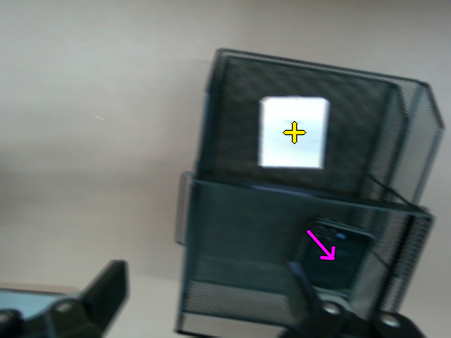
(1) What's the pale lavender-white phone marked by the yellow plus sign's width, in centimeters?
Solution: 7.6 cm
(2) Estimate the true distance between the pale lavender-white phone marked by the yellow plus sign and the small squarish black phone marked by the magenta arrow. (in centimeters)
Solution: 14.9 cm
